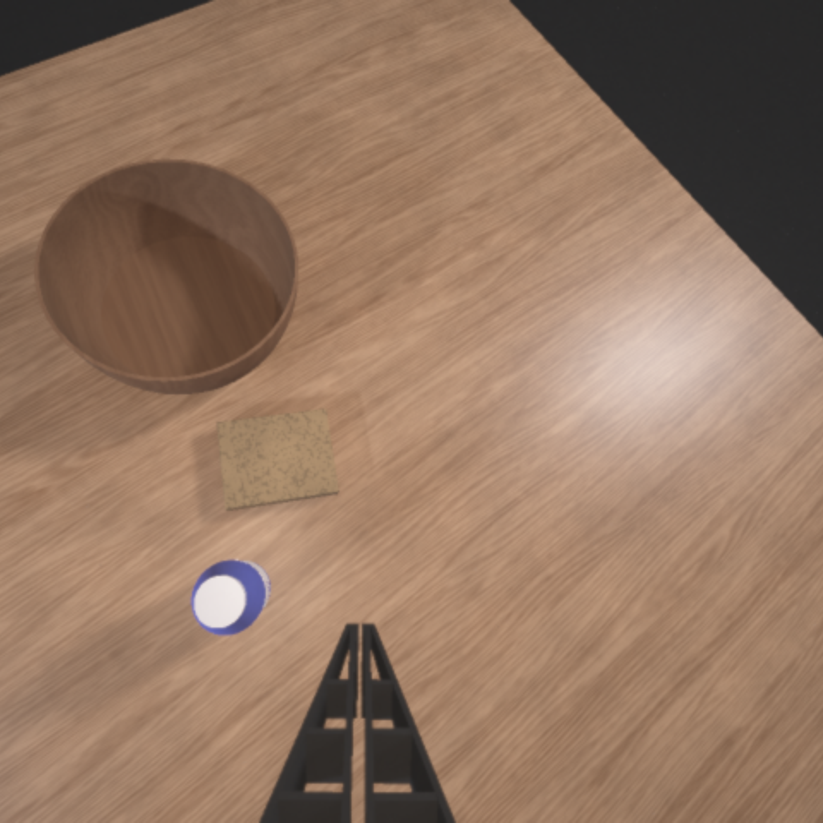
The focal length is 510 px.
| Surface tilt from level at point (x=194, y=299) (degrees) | 0 |
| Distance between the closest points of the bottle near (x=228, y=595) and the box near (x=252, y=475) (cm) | 4.5 |
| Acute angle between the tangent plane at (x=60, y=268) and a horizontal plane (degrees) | 82 |
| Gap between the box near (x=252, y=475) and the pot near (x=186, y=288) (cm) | 2.9 |
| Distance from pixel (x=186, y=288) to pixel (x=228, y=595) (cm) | 33.0 |
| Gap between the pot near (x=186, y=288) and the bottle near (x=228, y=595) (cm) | 14.5 |
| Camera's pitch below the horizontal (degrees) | 69 |
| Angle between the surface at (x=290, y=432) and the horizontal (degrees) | 0 |
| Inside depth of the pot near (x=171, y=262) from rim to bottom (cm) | 8.3 |
